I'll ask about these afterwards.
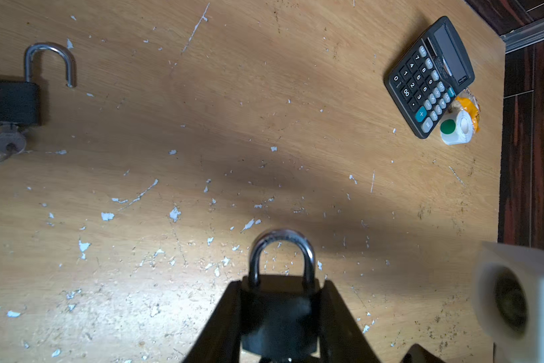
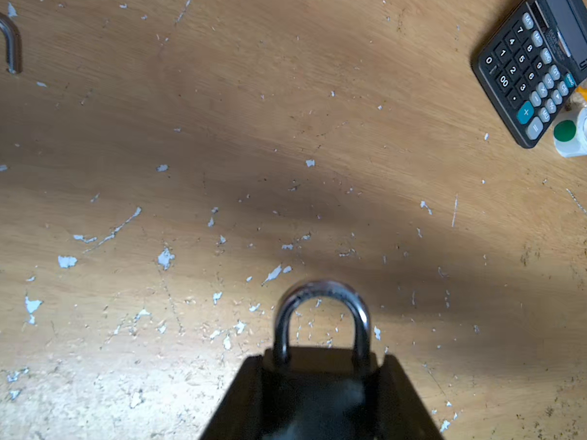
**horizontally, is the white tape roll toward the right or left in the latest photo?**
Right.

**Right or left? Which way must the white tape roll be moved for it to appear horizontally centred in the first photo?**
Left.

